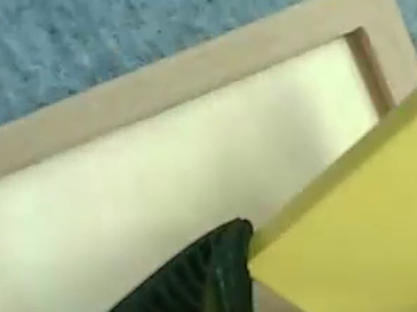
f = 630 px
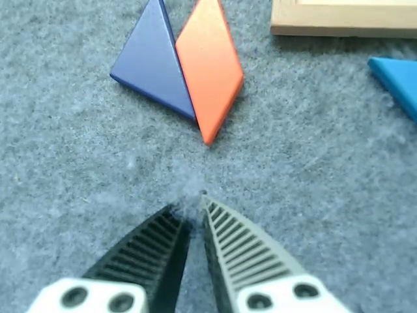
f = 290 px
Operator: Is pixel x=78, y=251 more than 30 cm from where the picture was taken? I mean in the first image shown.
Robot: nope
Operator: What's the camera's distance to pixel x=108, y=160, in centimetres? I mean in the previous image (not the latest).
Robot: 14.7 cm
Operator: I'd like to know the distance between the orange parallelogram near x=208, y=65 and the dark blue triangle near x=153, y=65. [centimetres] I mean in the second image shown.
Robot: 2.6 cm
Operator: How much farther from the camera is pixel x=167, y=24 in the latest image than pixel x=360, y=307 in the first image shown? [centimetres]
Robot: 2.3 cm
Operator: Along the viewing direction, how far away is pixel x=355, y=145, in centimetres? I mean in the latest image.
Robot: 12.9 cm
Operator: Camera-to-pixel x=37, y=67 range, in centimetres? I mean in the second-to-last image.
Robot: 14.9 cm
